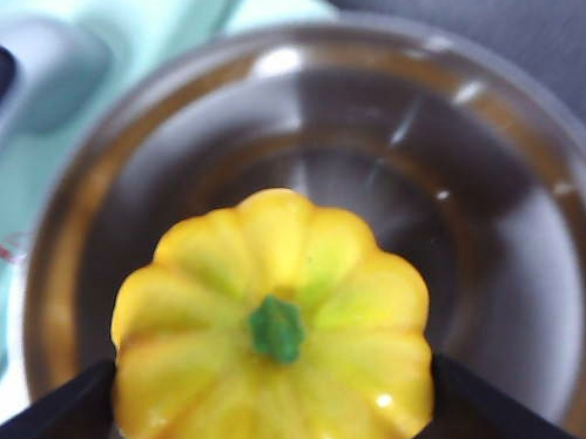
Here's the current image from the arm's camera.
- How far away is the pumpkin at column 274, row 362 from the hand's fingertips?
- It's 2.2 cm.
